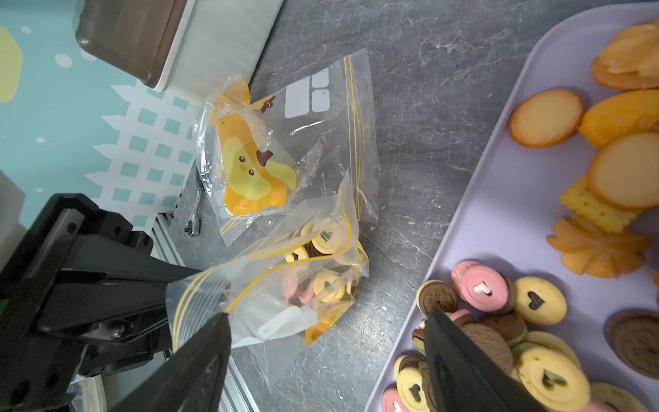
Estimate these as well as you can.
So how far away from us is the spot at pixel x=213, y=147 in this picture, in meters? Depth: 0.36 meters.
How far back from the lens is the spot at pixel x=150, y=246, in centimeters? It's roughly 19 centimeters from the lens.
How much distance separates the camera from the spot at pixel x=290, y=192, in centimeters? I'd estimate 30 centimeters.
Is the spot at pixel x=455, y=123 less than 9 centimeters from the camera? no
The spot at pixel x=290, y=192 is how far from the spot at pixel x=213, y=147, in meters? They're about 0.16 meters apart.
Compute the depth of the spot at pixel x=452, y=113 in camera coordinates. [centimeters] The depth is 22 centimeters.
